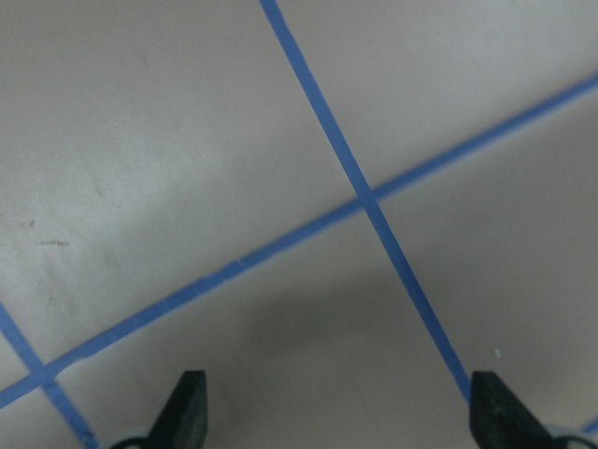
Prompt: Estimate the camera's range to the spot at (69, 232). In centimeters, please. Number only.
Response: 28.8

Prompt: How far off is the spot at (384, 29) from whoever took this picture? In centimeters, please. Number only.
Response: 31.7

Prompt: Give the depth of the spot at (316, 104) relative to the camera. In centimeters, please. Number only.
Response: 31.3

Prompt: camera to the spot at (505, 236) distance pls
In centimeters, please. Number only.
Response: 33.7

